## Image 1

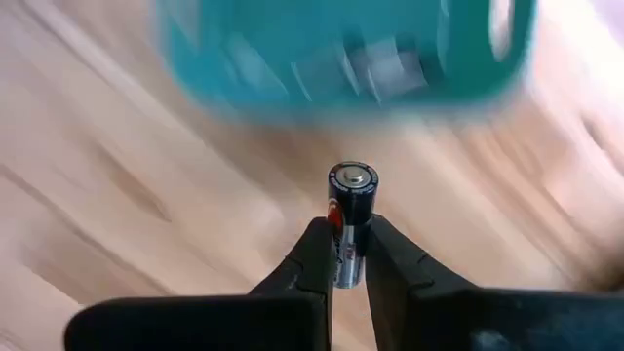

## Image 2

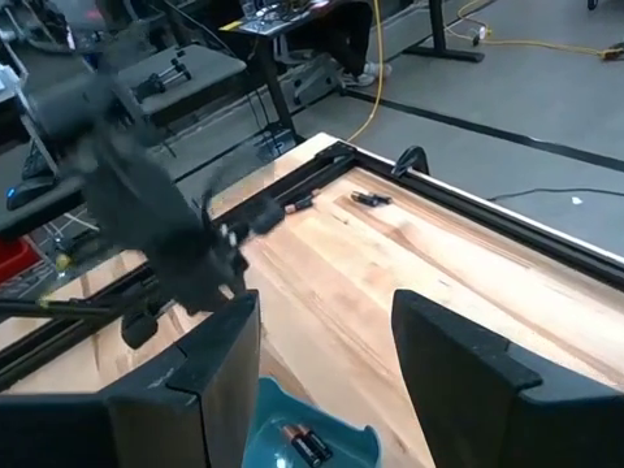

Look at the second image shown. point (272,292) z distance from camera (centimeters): 60.1
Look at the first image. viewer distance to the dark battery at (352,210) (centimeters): 9.0
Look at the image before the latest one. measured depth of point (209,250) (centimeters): 19.9
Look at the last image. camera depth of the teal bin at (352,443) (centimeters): 39.2
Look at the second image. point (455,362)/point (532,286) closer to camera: point (455,362)
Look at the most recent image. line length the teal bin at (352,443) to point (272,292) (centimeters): 25.4
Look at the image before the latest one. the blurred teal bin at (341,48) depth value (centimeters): 18.2
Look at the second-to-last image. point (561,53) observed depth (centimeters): 19.8
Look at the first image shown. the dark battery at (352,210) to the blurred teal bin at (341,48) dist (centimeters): 12.5
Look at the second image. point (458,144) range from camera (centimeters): 233.6
